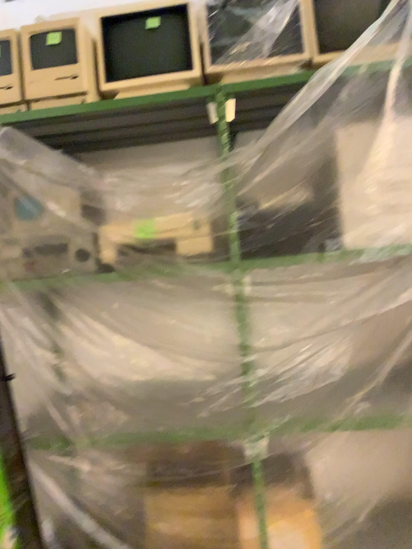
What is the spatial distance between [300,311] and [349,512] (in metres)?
0.78

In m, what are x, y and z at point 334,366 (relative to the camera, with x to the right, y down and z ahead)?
(0.49, 0.37, 1.73)

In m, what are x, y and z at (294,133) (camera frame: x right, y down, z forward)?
(0.32, -0.48, 1.63)

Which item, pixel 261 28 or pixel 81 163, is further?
pixel 81 163

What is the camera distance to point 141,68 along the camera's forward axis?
6.14 feet

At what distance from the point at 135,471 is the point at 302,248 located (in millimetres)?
1087

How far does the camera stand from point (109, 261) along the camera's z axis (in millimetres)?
1822

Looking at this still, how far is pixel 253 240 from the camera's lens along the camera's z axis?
1.76 m

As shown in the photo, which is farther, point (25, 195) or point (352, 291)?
point (25, 195)

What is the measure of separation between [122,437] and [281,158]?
125 cm

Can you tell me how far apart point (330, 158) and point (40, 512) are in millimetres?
1689

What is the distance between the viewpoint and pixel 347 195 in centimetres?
172

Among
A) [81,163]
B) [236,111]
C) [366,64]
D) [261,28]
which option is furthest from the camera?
[81,163]

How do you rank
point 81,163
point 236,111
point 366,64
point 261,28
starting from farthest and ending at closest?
point 81,163
point 236,111
point 261,28
point 366,64

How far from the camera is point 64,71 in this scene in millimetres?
1770

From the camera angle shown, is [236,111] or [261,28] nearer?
[261,28]

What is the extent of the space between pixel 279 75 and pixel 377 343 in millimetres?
1086

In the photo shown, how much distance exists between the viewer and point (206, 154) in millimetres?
2350

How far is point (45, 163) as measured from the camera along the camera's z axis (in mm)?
1739

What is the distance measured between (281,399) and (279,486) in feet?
1.06

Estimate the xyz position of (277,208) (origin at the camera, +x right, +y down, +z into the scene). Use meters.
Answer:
(0.29, -0.24, 1.84)

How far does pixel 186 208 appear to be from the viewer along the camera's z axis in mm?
1687

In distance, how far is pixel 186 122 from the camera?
2.29 meters
